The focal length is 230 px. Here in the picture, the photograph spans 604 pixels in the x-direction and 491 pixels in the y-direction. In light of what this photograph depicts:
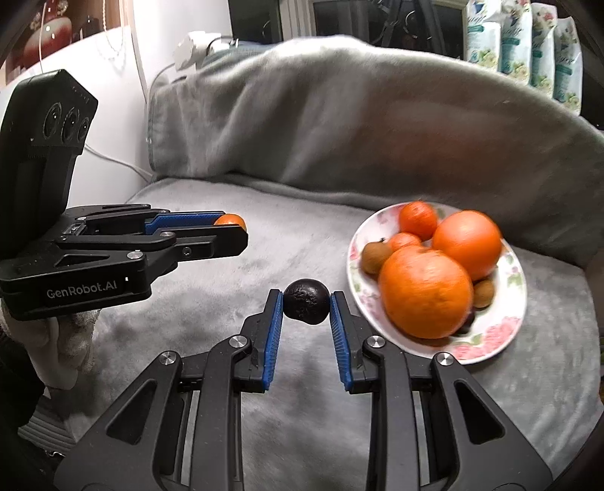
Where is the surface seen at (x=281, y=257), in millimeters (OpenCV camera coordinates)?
(-22, 20, 237)

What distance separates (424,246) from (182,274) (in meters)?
0.253

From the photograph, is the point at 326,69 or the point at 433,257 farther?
the point at 326,69

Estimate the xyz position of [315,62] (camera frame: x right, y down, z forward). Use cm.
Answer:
(1.2, -18.9, 19.8)

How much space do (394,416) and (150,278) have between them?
0.096 metres

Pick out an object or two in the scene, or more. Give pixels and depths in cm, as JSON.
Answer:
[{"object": "floral plate", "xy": [491, 340], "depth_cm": 11.9}]

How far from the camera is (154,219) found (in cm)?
12.7

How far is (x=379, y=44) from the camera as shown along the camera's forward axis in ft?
0.791

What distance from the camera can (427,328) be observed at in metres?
0.119

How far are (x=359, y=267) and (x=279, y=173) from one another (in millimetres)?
204

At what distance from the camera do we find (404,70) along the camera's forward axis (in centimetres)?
16.3

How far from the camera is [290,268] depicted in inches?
8.87

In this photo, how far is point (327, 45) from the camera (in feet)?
0.623

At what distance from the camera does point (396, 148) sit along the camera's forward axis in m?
0.221

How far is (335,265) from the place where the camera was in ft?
0.730

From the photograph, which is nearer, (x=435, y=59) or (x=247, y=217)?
(x=435, y=59)

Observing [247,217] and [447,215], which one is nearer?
[447,215]

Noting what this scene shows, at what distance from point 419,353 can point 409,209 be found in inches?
5.06
